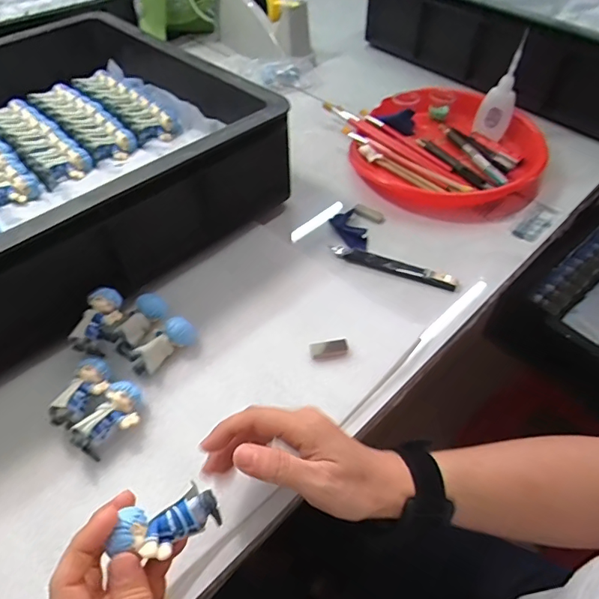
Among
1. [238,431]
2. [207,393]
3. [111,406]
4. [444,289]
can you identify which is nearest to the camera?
[238,431]

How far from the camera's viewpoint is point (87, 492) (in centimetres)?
35.1

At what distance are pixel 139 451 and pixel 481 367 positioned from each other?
544 millimetres

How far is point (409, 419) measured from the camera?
2.703 feet

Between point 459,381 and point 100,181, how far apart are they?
0.61m

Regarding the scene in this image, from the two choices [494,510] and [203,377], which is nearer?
[494,510]

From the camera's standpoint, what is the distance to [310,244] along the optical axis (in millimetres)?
531

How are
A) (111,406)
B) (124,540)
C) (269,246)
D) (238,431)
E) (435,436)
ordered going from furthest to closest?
(435,436) → (269,246) → (111,406) → (238,431) → (124,540)

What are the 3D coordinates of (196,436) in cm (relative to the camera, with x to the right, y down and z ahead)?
(-8.4, 11.3, 38.1)

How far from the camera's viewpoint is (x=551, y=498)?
31.5 cm

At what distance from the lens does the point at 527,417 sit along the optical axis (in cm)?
72.6

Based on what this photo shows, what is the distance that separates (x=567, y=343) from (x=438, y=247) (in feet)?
0.84

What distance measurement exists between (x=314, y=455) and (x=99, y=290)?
0.857 feet

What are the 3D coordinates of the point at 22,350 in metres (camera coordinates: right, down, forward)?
(-0.238, 0.044, 0.399)

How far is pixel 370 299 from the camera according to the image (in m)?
0.47

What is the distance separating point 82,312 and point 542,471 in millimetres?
394

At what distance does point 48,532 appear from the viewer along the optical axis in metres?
0.33

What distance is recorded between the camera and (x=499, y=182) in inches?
22.52

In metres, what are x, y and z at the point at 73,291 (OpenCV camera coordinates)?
(-0.200, -0.007, 0.412)

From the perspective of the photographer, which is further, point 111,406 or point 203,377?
point 203,377

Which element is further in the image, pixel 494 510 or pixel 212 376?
pixel 212 376

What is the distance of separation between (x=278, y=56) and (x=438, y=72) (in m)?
0.27

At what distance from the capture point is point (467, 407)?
0.78m
